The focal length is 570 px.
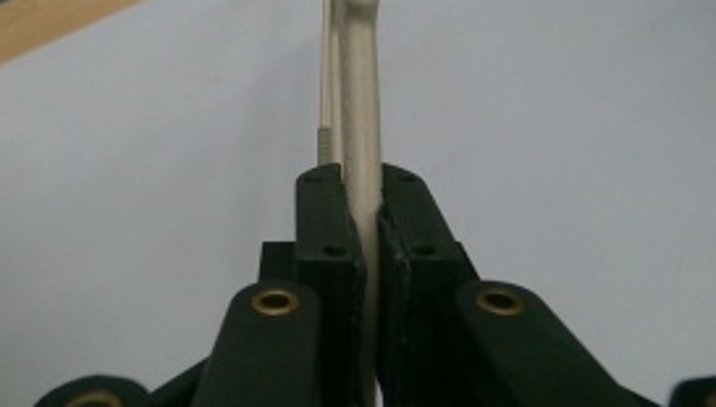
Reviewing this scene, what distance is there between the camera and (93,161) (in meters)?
0.278

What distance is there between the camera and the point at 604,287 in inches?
9.92

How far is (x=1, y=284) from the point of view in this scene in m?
0.237

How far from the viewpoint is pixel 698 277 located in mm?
257

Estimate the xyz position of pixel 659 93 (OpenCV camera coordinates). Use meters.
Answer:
(0.160, -0.060, 0.320)

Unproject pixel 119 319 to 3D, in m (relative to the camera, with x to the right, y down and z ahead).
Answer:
(-0.101, 0.049, 0.231)

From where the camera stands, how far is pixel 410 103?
1.010 ft

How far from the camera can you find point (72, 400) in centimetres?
5.6

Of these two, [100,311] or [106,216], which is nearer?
[100,311]

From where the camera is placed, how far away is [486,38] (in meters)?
0.341

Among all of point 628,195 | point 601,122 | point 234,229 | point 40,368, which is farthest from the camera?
point 601,122

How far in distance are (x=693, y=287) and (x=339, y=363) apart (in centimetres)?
22.7

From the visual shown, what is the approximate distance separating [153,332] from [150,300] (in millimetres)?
15

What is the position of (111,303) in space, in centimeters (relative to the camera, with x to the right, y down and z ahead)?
(-10.6, 4.3, 23.5)

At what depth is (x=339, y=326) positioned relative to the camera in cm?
7.7

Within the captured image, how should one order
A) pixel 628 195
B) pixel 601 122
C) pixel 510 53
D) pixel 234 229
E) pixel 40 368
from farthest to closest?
1. pixel 510 53
2. pixel 601 122
3. pixel 628 195
4. pixel 234 229
5. pixel 40 368

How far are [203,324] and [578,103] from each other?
0.222 metres

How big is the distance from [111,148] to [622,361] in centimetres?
25.2

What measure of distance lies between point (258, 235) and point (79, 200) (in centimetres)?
9.2

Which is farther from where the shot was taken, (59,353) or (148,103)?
(148,103)

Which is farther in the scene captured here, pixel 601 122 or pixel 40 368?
pixel 601 122

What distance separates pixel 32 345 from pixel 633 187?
278 millimetres

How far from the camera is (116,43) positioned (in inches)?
12.93
